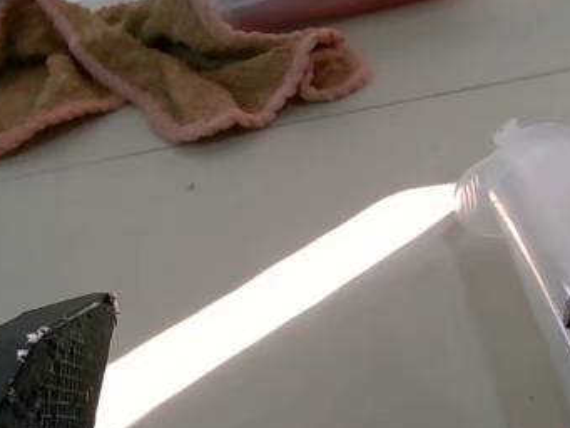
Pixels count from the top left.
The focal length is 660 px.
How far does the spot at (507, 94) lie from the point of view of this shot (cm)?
Approx. 32.2 cm.
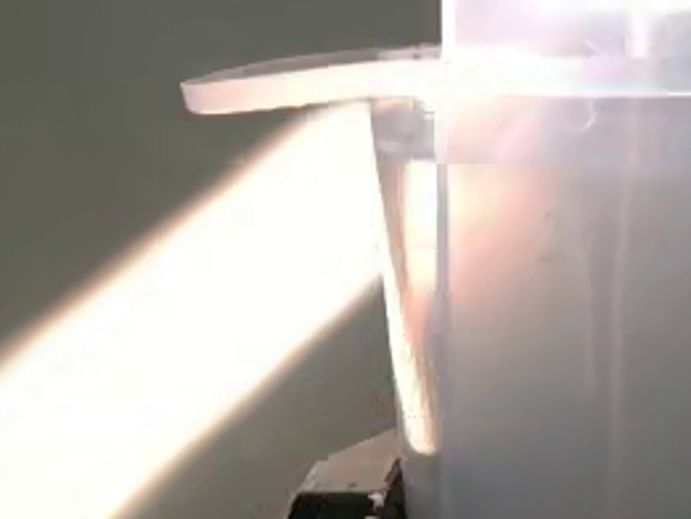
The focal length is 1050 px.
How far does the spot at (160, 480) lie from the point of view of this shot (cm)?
Approx. 15.4 cm.
